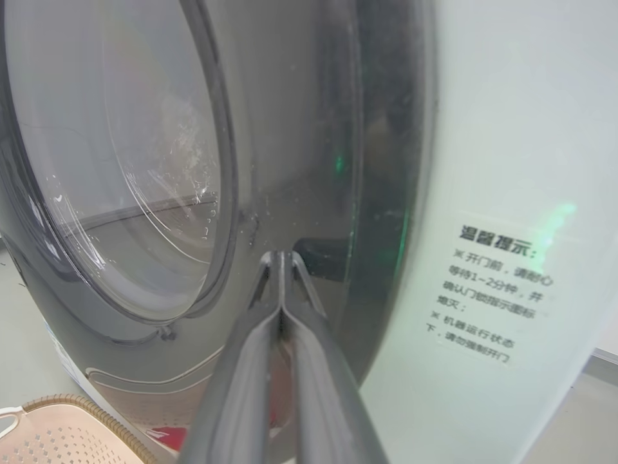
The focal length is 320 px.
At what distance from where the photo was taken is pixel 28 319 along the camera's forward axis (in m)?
0.579

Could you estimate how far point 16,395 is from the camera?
1.458ft

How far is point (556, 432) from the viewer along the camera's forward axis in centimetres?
62.5

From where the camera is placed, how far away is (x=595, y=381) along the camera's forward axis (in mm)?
666

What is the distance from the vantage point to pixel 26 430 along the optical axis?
1.008ft

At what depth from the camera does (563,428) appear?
632 mm
